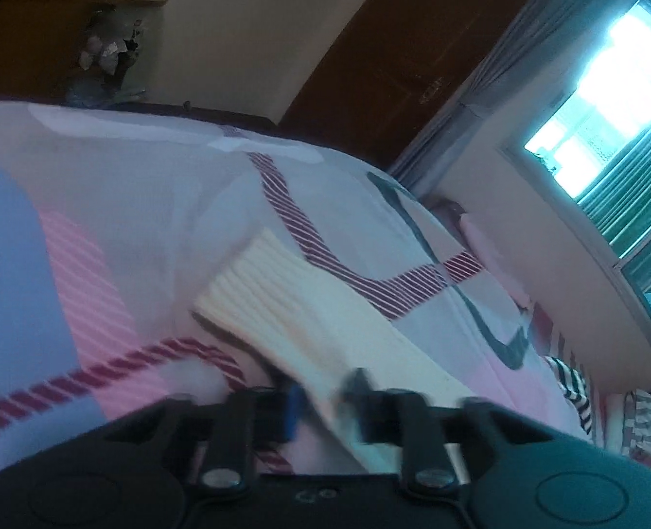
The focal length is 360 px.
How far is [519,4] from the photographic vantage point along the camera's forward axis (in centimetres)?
129.7

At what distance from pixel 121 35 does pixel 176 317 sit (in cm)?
156.4

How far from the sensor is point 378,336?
0.596ft

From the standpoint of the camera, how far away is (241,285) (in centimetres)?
15.6

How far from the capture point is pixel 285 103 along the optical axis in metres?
2.300

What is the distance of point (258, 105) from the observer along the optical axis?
2.187 m

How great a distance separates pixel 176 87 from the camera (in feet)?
5.611

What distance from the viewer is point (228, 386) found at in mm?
122

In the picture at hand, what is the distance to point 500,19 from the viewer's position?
4.561ft

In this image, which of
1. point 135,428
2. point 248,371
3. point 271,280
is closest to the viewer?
point 135,428

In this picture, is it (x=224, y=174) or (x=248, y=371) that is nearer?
(x=248, y=371)

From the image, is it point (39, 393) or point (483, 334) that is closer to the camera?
point (39, 393)

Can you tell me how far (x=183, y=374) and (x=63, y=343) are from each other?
4.3 cm

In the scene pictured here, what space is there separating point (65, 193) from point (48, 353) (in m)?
0.069

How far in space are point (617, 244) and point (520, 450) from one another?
6.545 feet

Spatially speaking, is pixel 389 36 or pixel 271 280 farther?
pixel 389 36

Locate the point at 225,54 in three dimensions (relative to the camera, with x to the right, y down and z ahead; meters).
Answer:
(-0.558, -1.180, 1.732)

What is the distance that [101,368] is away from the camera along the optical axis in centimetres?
9.6

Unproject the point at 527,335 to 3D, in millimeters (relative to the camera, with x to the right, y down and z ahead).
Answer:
(246, 83, 387)

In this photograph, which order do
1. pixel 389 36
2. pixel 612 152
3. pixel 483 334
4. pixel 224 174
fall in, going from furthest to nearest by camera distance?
pixel 389 36, pixel 612 152, pixel 483 334, pixel 224 174

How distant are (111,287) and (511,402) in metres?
0.286

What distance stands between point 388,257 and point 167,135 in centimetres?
16.9

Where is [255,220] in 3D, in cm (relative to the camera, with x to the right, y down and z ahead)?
(-3.7, -2.3, 18.9)
